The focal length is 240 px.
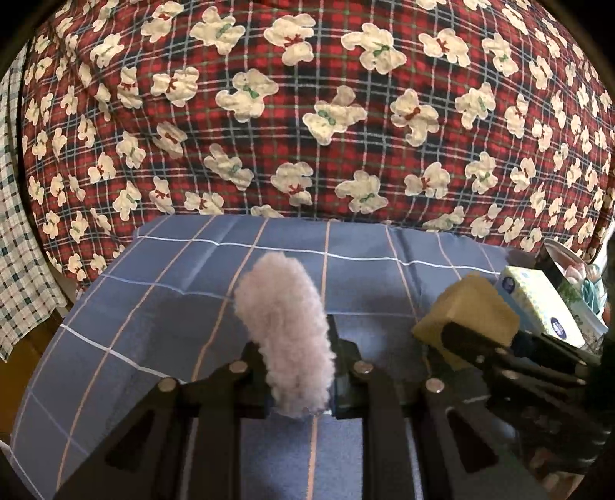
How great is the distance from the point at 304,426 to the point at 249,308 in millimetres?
103

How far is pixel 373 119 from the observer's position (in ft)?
0.777

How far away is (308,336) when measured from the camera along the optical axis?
2.99 inches

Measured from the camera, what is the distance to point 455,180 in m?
0.276

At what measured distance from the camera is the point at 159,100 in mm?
220

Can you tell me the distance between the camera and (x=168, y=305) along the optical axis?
0.651 ft

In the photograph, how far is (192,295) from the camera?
0.213 meters

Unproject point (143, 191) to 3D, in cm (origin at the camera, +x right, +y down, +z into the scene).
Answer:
(-28.9, -13.1, 34.6)

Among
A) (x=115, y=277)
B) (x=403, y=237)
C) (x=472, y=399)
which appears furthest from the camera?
(x=403, y=237)

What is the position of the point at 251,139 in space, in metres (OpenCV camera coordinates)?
(-0.063, -0.158, 0.266)

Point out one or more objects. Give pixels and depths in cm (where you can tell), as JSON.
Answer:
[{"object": "table", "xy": [161, 269], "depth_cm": 24.0}, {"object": "round tin", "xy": [557, 262]}, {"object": "red teddy-print blanket", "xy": [307, 115], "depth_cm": 24.1}]

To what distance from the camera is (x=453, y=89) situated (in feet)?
0.617

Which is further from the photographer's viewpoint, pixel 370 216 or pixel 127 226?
pixel 127 226

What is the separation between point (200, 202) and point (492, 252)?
0.515 metres

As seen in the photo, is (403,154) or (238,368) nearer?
(238,368)

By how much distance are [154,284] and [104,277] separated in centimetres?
9.3

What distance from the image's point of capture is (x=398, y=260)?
10.94 inches

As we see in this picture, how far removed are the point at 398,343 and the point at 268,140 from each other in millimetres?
269
